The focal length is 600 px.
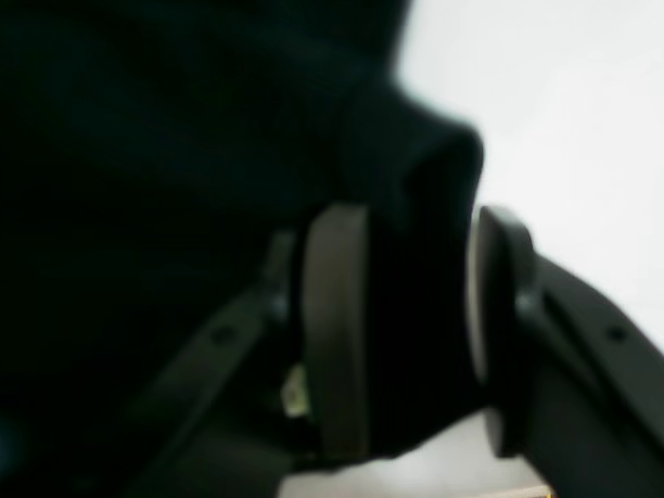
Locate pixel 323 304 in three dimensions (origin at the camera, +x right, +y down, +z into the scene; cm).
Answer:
(-0.1, 0.8, 9.1)

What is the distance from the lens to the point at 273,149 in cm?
14.9

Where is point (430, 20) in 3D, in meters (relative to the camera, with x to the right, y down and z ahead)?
(0.023, -0.052, 0.135)

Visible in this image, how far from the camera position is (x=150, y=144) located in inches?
6.28

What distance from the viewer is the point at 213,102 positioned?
154mm

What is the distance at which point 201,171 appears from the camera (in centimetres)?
15.6

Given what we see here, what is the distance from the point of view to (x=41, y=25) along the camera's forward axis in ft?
0.548

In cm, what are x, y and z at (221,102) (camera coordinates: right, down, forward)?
(-2.6, -3.6, 15.3)

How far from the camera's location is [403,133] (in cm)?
12.9

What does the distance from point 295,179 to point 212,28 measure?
41 mm

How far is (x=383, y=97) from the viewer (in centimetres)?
13.2

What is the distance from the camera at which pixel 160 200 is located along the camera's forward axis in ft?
0.526

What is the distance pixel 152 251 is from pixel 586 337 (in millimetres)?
120

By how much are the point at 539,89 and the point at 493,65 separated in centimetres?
1.2

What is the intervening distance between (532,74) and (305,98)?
0.170 ft

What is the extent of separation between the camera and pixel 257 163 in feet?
0.497
